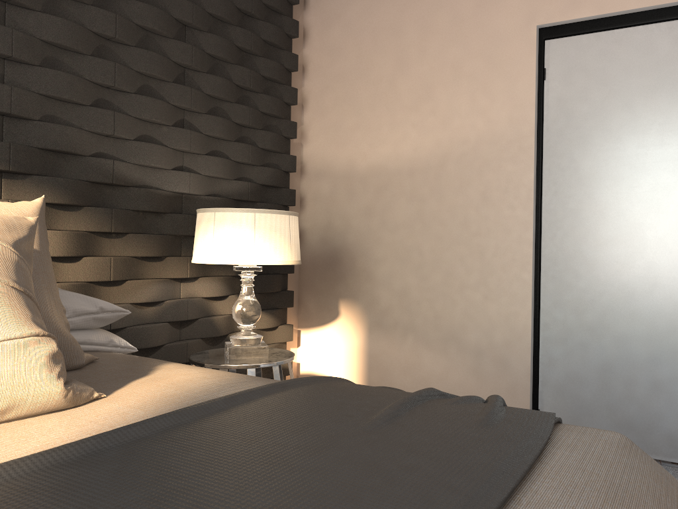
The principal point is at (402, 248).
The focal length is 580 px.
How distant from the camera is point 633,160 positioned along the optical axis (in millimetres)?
2761

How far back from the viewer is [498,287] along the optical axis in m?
3.01

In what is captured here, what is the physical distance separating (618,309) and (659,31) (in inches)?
51.7

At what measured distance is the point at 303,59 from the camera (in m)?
3.63

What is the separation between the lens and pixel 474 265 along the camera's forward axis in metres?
3.08

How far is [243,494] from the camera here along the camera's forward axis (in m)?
0.74

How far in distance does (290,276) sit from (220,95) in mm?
1165

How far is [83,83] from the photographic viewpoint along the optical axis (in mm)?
2272

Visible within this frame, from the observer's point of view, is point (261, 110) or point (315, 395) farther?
point (261, 110)

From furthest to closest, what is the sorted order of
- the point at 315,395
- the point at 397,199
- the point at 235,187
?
the point at 397,199
the point at 235,187
the point at 315,395

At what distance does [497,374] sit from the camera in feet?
9.87

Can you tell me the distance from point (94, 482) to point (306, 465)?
28 cm

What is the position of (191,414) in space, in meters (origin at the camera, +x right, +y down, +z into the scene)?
(-0.38, 0.30, 1.04)

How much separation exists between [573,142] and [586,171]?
16 centimetres

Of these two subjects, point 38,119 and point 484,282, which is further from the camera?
point 484,282

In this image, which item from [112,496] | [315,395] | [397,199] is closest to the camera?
[112,496]

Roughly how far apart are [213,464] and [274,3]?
2974 millimetres

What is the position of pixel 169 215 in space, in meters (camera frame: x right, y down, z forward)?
(-1.07, -0.15, 2.66)

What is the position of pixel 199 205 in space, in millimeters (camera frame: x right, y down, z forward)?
(-987, -208, 2825)

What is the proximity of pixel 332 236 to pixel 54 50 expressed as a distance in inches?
67.9

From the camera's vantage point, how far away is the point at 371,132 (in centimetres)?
339

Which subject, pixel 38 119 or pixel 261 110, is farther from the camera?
pixel 261 110

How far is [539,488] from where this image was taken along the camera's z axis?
2.91 feet
